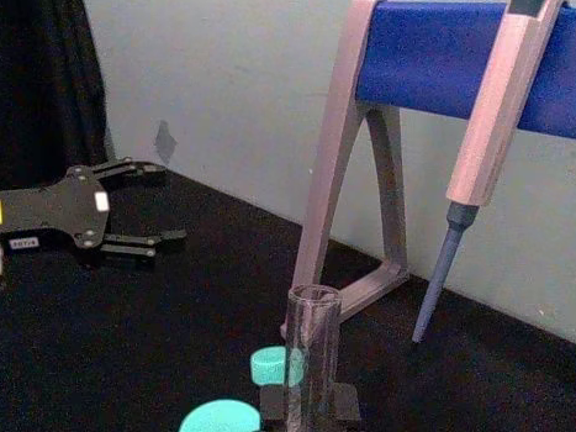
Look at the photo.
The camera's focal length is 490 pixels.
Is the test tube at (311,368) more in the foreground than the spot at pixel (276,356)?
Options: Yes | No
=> Yes
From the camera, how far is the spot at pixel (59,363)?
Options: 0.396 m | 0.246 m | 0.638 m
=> 0.396 m
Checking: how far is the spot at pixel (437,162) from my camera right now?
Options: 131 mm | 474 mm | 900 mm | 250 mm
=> 474 mm
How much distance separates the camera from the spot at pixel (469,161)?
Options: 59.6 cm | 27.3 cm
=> 27.3 cm
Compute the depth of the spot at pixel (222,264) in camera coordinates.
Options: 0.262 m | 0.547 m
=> 0.547 m
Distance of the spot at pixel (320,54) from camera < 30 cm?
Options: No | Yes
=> No
